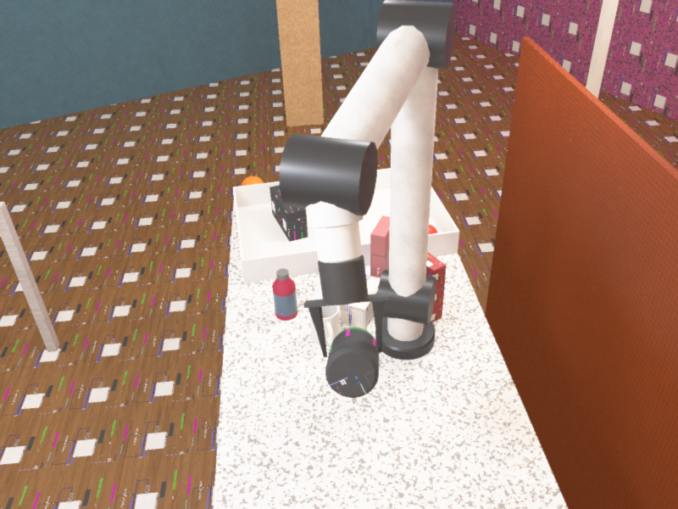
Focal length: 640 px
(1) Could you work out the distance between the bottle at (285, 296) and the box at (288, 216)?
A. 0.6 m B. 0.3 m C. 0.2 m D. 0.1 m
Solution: B
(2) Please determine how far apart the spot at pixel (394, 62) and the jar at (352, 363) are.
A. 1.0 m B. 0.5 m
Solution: B
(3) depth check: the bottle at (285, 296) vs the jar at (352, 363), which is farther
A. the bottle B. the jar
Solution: A
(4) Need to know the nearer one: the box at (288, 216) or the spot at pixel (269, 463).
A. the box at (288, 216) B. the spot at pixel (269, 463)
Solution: B
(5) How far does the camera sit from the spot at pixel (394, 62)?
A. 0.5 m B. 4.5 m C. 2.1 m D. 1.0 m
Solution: D
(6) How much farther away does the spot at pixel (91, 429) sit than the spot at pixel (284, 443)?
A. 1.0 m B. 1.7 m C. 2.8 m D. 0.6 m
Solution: A
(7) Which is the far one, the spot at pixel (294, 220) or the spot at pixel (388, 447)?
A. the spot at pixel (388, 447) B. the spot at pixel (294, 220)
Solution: B
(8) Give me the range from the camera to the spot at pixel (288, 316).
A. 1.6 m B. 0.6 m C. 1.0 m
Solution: A
